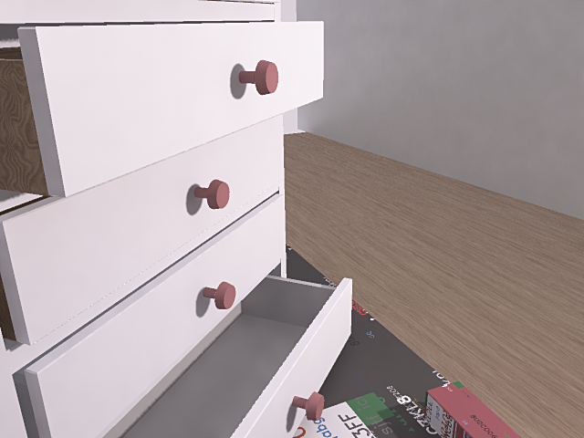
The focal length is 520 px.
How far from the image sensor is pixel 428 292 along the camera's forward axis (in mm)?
2201

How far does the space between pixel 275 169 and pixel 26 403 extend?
377 mm

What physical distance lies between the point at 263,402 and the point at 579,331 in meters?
1.824

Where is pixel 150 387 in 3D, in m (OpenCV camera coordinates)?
(-0.130, 0.154, 0.476)

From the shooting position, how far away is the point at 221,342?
2.274 ft

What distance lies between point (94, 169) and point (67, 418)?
19.2cm

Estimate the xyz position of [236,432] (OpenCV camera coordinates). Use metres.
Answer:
(-0.045, 0.176, 0.429)

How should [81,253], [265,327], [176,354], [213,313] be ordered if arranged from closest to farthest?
1. [81,253]
2. [176,354]
3. [213,313]
4. [265,327]

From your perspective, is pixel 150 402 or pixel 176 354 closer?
pixel 176 354

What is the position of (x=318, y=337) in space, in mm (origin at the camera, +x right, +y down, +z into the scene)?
(29, 130, 573)

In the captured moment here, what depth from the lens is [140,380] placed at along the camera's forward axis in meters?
0.440

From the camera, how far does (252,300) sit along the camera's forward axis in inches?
29.35

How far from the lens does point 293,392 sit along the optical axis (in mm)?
520

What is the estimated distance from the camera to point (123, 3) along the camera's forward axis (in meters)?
0.384

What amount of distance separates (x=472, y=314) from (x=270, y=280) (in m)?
1.530

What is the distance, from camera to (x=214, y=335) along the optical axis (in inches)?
27.23

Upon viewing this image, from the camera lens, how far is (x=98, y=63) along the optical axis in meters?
0.282

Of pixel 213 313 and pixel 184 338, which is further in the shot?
pixel 213 313

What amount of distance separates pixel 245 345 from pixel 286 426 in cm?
18.6

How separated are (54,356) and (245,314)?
0.418 metres

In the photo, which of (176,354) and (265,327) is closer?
(176,354)

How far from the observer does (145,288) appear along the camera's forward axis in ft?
1.453

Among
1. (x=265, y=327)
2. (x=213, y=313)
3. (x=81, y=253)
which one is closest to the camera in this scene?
(x=81, y=253)
